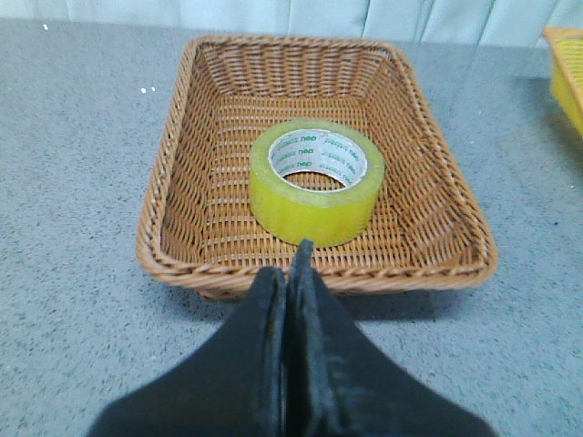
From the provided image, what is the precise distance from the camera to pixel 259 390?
2.51 inches

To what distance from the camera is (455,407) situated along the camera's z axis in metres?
0.06

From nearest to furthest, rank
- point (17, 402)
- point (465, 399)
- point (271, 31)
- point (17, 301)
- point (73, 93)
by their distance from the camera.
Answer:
point (17, 402), point (465, 399), point (17, 301), point (73, 93), point (271, 31)

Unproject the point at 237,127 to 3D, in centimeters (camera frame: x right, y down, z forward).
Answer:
(-5.9, -7.6, 47.9)

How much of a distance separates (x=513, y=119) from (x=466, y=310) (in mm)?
314

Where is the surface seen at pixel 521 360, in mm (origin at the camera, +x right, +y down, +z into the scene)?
(162, 115, 318)

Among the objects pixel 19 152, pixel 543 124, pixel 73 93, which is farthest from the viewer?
pixel 543 124

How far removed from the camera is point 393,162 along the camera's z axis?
1.417 ft

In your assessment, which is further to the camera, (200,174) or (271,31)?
(271,31)

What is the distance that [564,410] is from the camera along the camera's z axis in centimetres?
29.4

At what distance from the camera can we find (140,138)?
46.8 centimetres

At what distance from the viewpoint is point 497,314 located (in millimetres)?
345

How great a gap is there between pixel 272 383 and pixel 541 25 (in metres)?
0.80

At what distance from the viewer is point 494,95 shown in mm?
600

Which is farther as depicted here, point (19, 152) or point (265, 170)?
point (19, 152)

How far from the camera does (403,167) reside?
417 millimetres

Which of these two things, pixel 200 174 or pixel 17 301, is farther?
pixel 200 174

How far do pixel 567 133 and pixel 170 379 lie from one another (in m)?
0.60

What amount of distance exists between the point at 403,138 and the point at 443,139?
0.04m

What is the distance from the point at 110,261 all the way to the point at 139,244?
0.09m

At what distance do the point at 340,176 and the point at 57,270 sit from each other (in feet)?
0.81

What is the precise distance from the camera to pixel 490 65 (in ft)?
2.17

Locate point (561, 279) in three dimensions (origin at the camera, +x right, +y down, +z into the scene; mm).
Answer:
(224, 68, 375)
